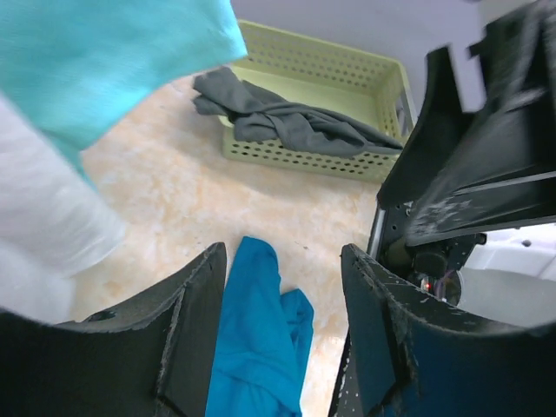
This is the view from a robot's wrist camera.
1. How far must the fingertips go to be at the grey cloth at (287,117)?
~306 millimeters.
